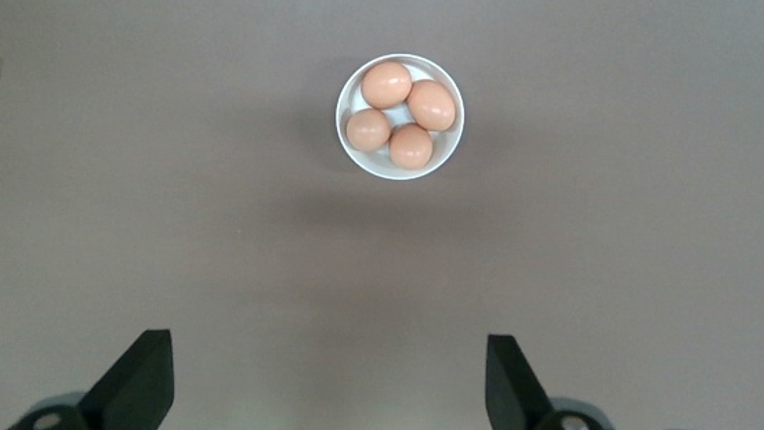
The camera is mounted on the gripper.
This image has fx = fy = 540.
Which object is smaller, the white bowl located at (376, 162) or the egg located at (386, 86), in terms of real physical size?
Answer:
the egg
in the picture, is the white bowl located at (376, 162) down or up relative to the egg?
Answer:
down
